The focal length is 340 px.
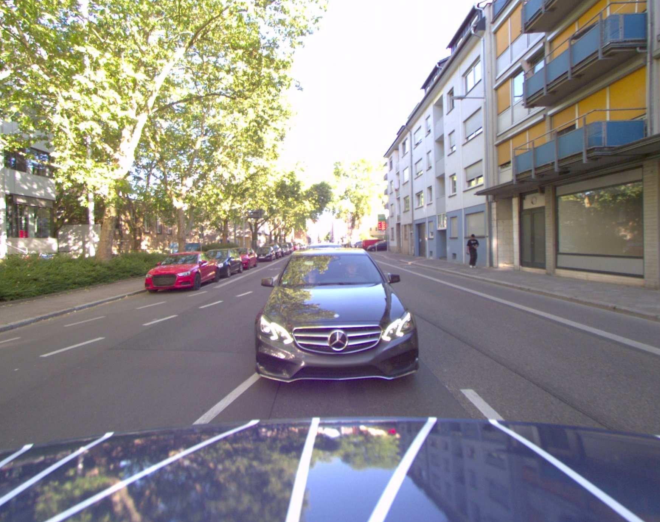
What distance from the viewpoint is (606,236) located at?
1316cm

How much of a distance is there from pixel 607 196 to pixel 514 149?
4.52 m

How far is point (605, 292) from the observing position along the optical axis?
32.7 feet

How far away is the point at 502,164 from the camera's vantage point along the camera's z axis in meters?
16.7

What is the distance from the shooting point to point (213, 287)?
14.2 meters

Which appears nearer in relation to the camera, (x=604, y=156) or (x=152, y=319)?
(x=152, y=319)

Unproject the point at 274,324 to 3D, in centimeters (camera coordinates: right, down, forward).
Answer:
(-61, 68, 372)

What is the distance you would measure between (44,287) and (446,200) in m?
22.2

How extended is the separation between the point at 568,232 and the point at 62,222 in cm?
4039

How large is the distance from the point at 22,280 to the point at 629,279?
18.1 m

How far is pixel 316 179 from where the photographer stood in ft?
169

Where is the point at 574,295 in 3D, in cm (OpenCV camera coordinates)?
(677, 93, 989)

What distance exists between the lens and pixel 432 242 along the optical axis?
27.3 m

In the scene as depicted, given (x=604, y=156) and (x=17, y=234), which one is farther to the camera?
(x=17, y=234)

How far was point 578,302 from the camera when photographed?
905 cm

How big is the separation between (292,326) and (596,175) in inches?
458

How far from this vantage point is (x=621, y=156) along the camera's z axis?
29.5 feet

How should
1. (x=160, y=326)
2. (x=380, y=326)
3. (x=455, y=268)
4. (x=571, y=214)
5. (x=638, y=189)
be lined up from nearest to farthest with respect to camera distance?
1. (x=380, y=326)
2. (x=160, y=326)
3. (x=638, y=189)
4. (x=571, y=214)
5. (x=455, y=268)

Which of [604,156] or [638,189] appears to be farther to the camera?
[638,189]

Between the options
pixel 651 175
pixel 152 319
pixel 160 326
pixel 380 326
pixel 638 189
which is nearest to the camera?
pixel 380 326

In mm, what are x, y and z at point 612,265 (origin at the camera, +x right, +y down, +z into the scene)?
(8500, 124, 10773)

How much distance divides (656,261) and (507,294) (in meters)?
3.56

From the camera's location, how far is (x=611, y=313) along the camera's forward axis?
26.0 ft
